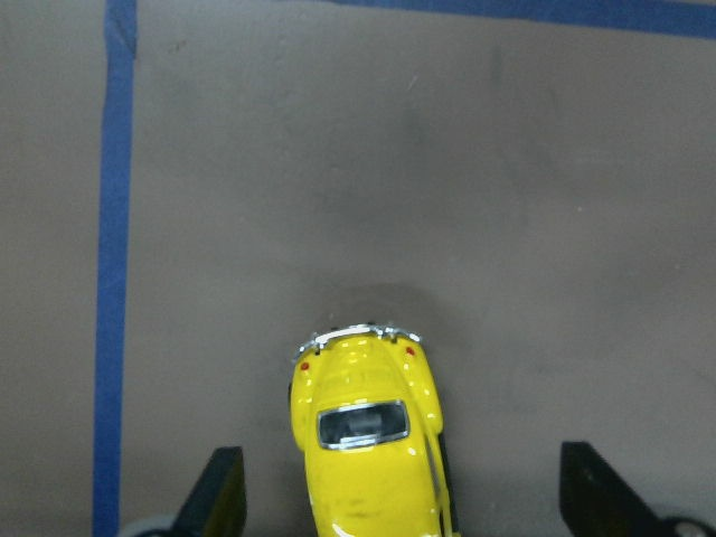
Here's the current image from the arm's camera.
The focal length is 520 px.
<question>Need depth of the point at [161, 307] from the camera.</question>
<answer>179 millimeters</answer>
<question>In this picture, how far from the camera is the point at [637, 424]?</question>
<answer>176 millimeters</answer>
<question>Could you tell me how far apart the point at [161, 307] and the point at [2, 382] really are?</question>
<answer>67 millimeters</answer>
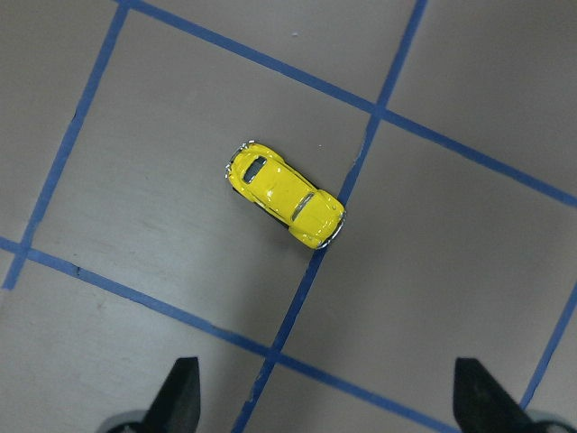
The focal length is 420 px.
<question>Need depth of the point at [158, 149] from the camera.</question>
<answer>357 millimeters</answer>
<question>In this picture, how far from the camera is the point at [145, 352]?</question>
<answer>365 millimeters</answer>
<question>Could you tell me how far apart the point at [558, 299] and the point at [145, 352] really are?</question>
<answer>380 millimeters</answer>
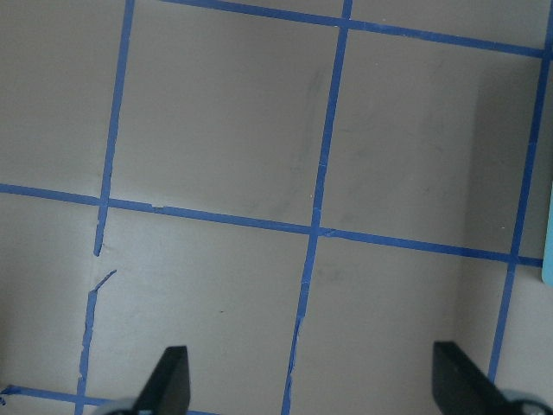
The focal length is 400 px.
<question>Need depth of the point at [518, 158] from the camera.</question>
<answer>466 millimeters</answer>
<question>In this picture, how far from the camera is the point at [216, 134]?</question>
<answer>462 millimeters</answer>
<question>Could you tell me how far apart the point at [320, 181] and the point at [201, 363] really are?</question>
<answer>259 millimeters</answer>
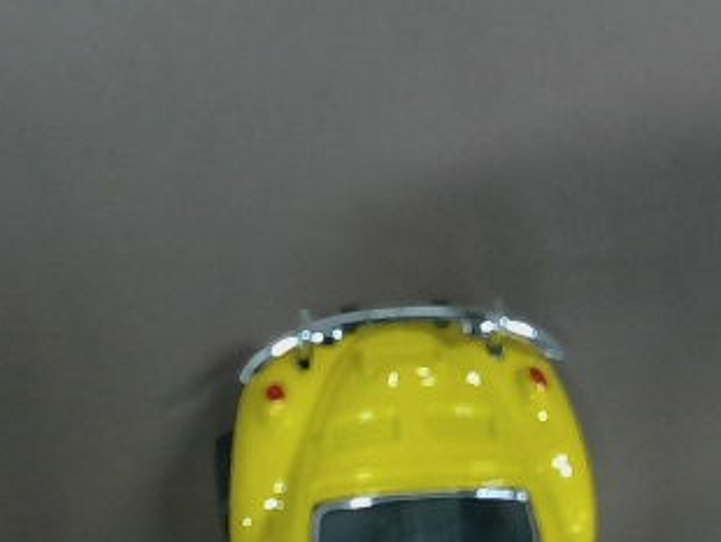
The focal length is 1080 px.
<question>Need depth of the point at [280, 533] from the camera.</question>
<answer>130 millimeters</answer>
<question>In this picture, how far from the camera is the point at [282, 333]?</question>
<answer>153 millimeters</answer>
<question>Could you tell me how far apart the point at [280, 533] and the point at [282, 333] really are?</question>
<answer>33 millimeters</answer>
